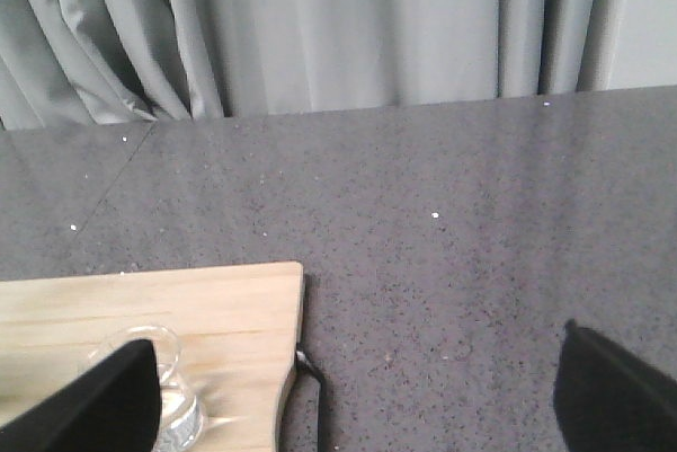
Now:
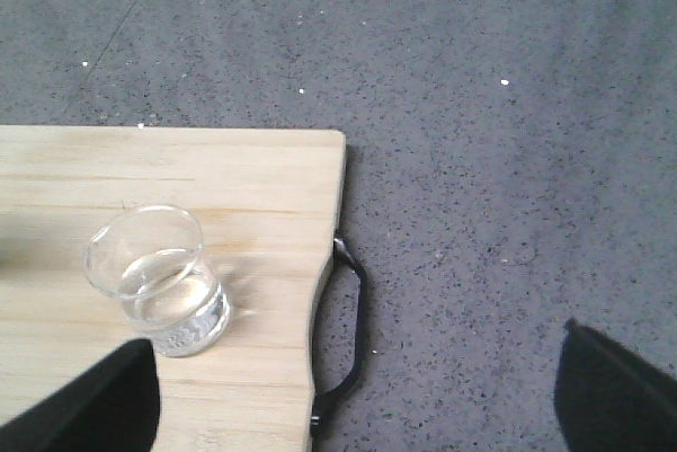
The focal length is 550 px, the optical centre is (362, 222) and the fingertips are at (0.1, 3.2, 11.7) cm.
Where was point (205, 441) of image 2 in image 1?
out of view
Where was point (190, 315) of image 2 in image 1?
[169, 424]
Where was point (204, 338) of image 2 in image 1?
[181, 446]
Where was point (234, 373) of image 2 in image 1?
out of view
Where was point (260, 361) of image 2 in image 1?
out of view
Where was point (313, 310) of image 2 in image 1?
[279, 413]
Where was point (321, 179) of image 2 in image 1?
[283, 302]
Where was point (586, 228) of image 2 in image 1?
[511, 325]
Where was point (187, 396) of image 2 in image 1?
out of view
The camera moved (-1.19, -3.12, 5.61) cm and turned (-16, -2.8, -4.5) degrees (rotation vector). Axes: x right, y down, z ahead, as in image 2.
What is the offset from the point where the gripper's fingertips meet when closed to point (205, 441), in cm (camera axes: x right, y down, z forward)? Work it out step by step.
Match in image 1: out of view, so can't triangulate
Depth: about 24.1 cm
Right of the camera = (x - centre x) * depth / focal length = (205 - 362) * 24.1 / 550 = -6.9 cm
Down from the camera = (y - centre y) * depth / focal length = (441 - 222) * 24.1 / 550 = 9.6 cm
Offset = (right, down, depth) - fingertips = (-6.9, 9.6, 24.1) - (0.1, 3.2, 11.7) = (-7.0, 6.4, 12.4) cm
If I closed now, would that point be between the fingertips? no
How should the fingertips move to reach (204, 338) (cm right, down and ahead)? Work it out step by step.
Match in image 1: (181, 446)
Lens distortion: small
Corrected for the turn = (181, 446) rotated by (16, 2.8, 4.5) degrees = (211, 267)
Parallax in y = 267 - 338 = -71 px
Pixels from centre = 267 - 222 = 45 px
Depth = (focal length * move down - pixels from centre * move ahead) / parallax = (550 * (-3.12) - 45 * 5.61) / (-71) = (-1716 - 252.45) / (-71) = -1968.45 / (-71) = 27.7 cm
Right of the camera = (x - centre x) * depth / focal length = (204 - 362) * 27.7 / 550 = -8.0 cm
Down from the camera = (y - centre y) * depth / focal length = (338 - 222) * 27.7 / 550 = 5.8 cm
Offset = (right, down, depth) - fingertips = (-8.0, 5.8, 27.7) - (0.1, 3.2, 11.7) = (-8.1, 2.6, 16.0) cm
If I closed now, would that point be between the fingertips? no
